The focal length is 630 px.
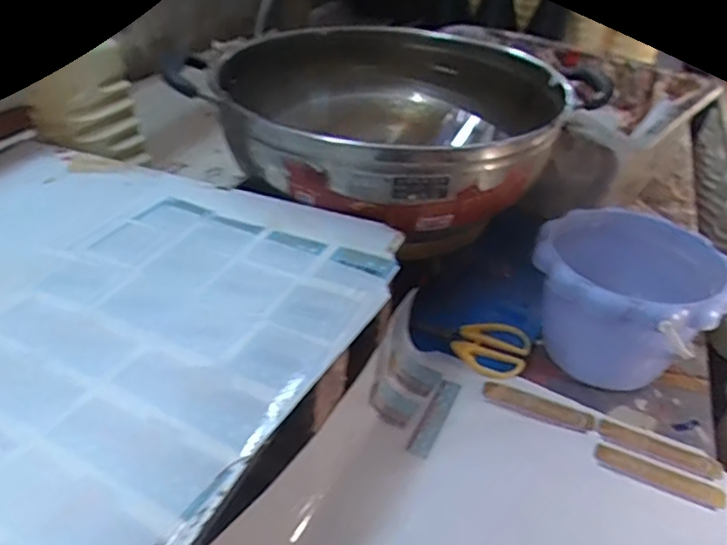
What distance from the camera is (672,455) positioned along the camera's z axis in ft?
1.621

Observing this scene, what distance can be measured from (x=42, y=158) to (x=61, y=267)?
19.4 centimetres

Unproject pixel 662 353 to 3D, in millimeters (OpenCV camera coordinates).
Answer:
(236, 64, 499)

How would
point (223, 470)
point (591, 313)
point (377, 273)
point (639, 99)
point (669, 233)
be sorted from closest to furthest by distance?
point (223, 470) < point (377, 273) < point (591, 313) < point (669, 233) < point (639, 99)

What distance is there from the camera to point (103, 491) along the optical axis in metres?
0.296

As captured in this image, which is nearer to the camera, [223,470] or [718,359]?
[223,470]

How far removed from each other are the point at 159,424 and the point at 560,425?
33.0 cm

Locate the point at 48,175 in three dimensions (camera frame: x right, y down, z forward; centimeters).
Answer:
(-27.2, -8.4, 54.6)

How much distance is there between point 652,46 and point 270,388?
0.884 m

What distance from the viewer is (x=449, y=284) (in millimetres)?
603

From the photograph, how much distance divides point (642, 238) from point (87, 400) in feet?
1.520

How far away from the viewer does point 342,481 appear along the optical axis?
431mm

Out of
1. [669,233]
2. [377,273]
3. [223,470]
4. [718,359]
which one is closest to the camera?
[223,470]

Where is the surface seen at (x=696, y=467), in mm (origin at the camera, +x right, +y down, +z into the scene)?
(257, 151, 487)

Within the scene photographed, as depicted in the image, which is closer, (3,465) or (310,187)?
(3,465)

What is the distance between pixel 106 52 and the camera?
1.954ft

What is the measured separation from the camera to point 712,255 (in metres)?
0.516

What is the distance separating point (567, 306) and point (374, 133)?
25.6cm

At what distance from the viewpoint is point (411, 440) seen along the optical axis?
1.619 ft

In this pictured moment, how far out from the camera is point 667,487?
0.467 metres

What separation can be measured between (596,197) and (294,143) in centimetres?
38.0

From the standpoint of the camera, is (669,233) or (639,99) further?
(639,99)

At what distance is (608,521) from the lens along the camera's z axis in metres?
0.437
